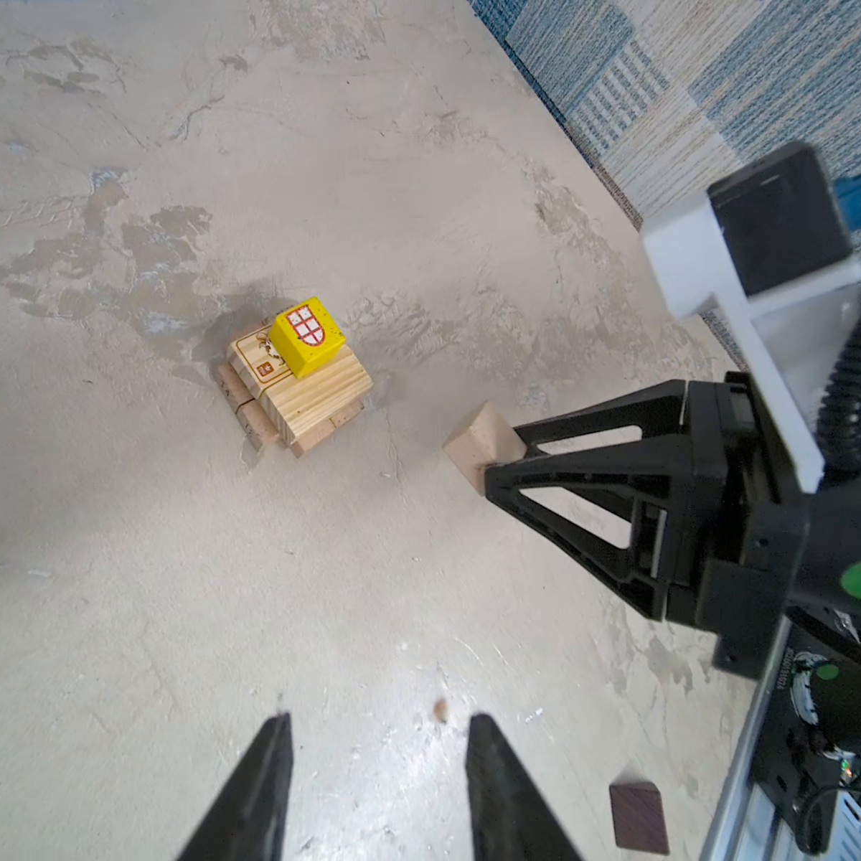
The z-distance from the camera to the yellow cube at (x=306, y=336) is 10.0 inches.
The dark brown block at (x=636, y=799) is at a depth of 11.8 inches.
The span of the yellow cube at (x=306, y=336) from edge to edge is 1.3 inches.
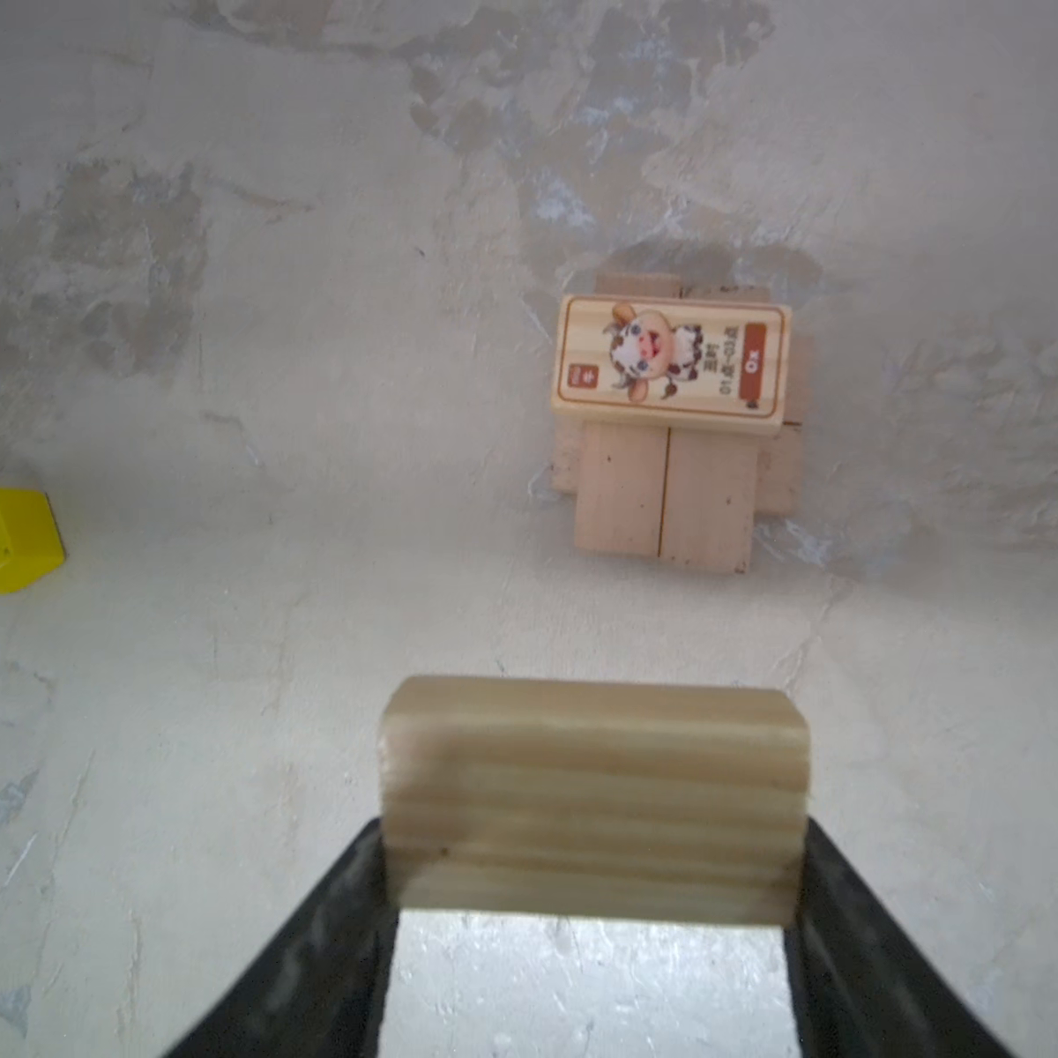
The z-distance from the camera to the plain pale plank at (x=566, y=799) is 3.2 inches.
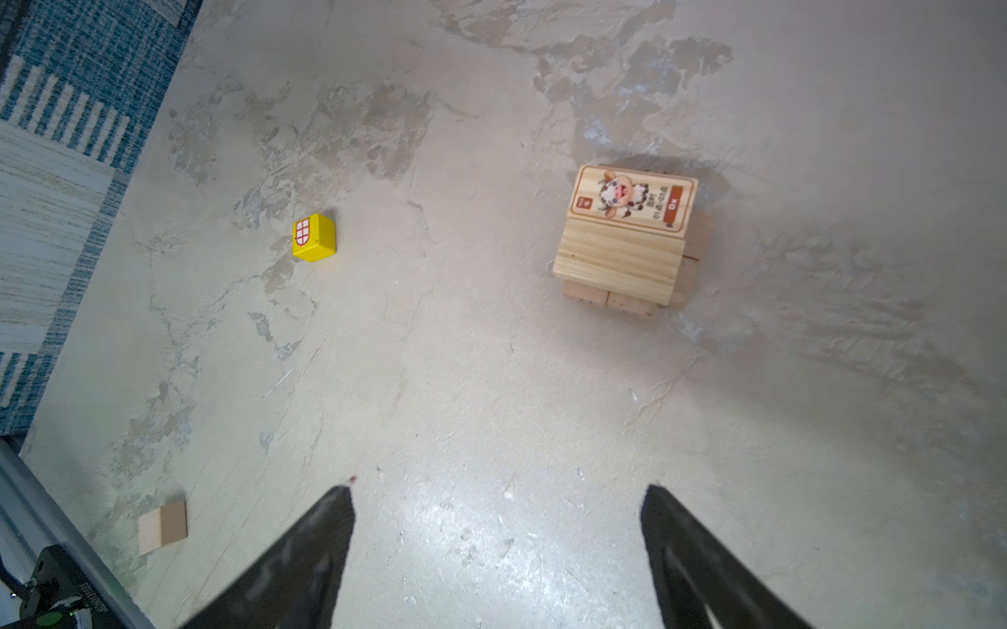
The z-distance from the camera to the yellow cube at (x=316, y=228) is 11.5 inches.
